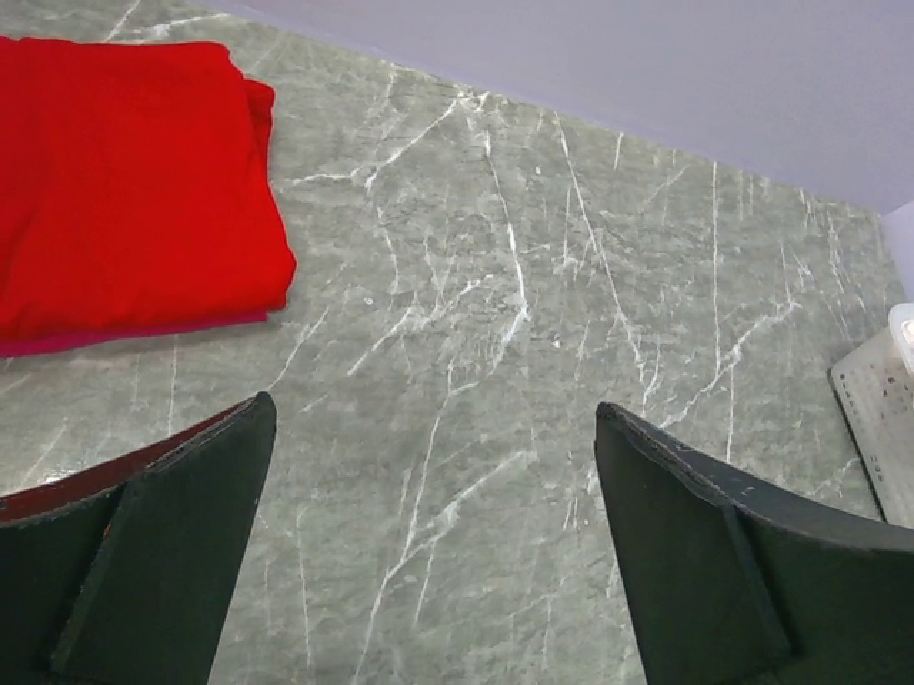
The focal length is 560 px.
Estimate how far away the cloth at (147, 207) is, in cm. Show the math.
Physical size: about 19.6 cm
Endpoints: (147, 46), (147, 333)
Apparent size = 333 - 46 = 287 px
Distance = focal length * physical size / apparent size = 560 * 19.6 / 287 = 38.2 cm
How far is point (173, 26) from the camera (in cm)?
48.1
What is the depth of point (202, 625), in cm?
10.9
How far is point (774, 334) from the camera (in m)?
0.643
